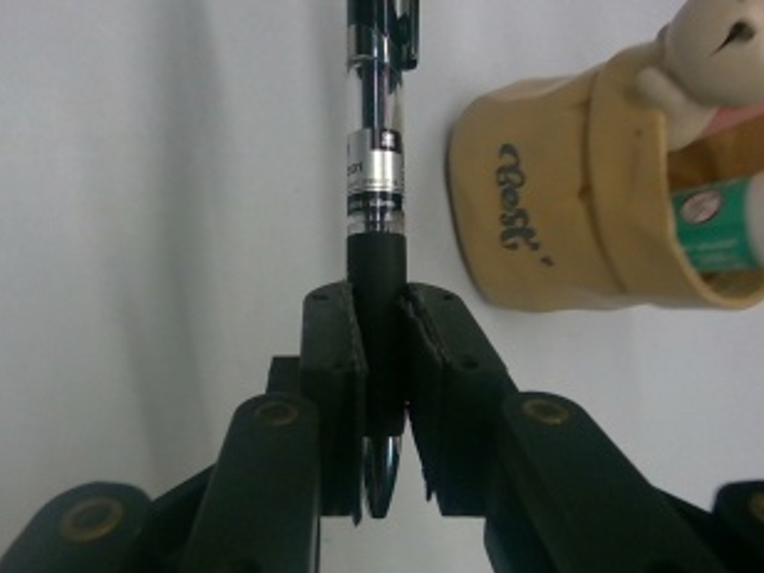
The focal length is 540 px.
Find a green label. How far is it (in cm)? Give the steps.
Location: (710, 204)
Endpoints: (709, 186), (721, 269)
Size in the image = sqrt((721 - 709)^2 + (269 - 186)^2) = 84 px
Physical size ≈ 2.3 cm
Depth = focal length * physical size / size in the image = 540 * 2.3 / 84 = 14.8 cm
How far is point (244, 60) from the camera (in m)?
0.16
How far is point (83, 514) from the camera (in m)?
0.06
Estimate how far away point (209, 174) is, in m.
0.15
